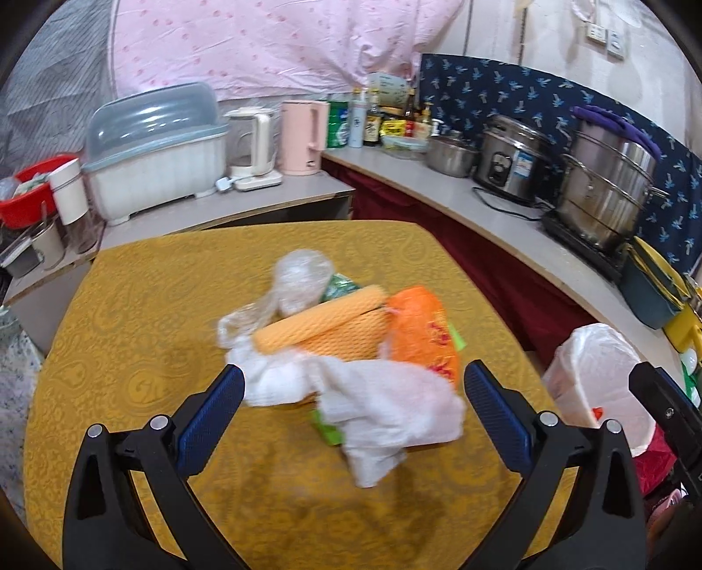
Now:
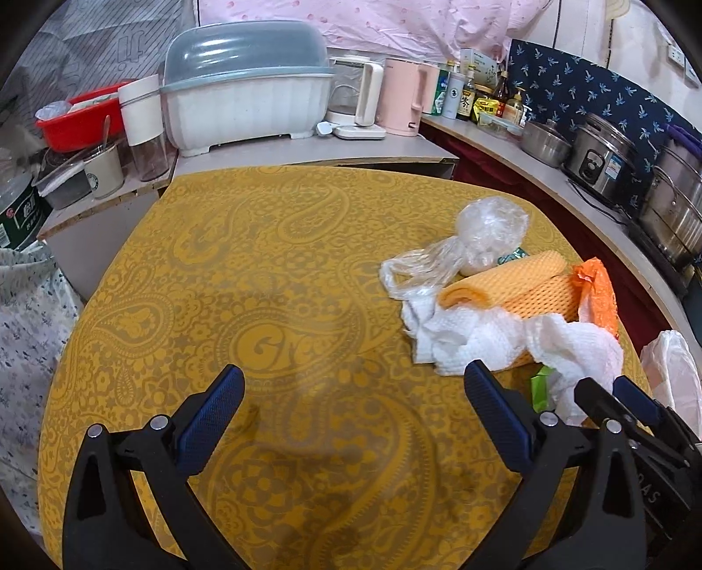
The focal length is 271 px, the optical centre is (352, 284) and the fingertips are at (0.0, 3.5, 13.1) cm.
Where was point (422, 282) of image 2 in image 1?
[243, 332]
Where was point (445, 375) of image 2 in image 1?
[252, 406]
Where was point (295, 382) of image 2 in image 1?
[156, 409]
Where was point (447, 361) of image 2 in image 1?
[250, 395]
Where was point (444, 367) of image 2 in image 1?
[250, 399]
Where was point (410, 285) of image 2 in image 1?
[237, 335]
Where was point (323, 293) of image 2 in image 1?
[178, 347]
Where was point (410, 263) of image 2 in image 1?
[241, 316]
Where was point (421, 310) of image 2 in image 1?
[239, 356]
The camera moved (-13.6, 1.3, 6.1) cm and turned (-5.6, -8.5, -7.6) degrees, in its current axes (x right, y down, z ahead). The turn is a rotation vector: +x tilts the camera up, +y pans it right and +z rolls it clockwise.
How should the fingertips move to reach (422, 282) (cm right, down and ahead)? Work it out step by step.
In image 1: (243, 332)
Lens distortion: too large to triangulate
Depth ≈ 22.1 cm
Right of the camera ≈ 5.9 cm
Down from the camera ≈ -0.2 cm
From the fingertips = (right, down, depth) - fingertips = (5.9, -0.2, 22.1) - (0.0, 3.5, 13.1) = (5.9, -3.7, 9.0) cm
If I closed now, would that point be between the fingertips? no
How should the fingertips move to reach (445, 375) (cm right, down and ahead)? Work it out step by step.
In image 1: (252, 406)
Lens distortion: too large to triangulate
Depth ≈ 18.1 cm
Right of the camera ≈ 6.8 cm
Down from the camera ≈ 6.6 cm
From the fingertips = (right, down, depth) - fingertips = (6.8, 6.6, 18.1) - (0.0, 3.5, 13.1) = (6.8, 3.1, 5.0) cm
If I closed now, would that point be between the fingertips? no
